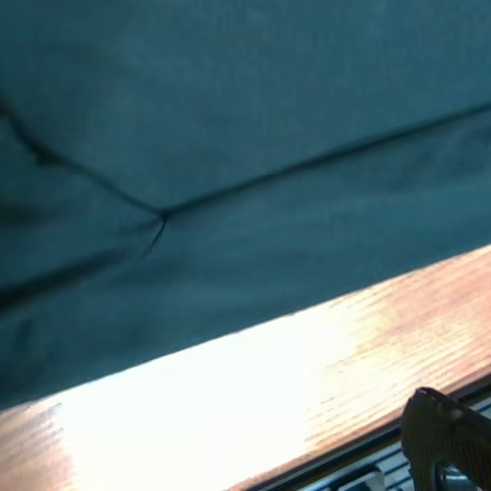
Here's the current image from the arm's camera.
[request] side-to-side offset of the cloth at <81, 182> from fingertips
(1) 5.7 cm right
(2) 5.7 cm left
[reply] 2
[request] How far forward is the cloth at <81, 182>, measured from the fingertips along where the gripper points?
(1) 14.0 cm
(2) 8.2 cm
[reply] 1
